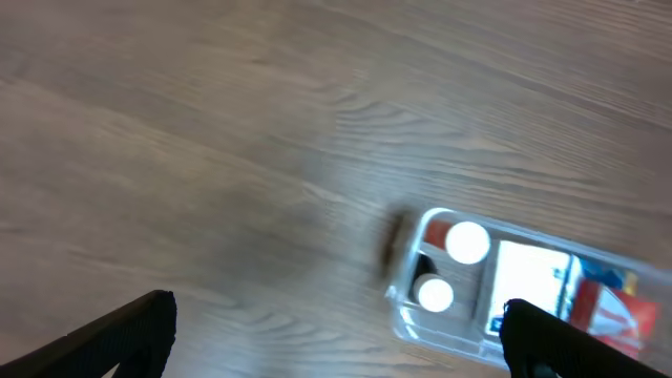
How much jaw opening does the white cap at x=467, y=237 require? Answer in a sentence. I'd estimate 3.7 cm.
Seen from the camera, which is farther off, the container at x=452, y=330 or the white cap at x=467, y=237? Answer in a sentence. The container is further away.
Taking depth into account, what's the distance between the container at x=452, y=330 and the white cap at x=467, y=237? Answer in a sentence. The distance is about 19.8 cm.
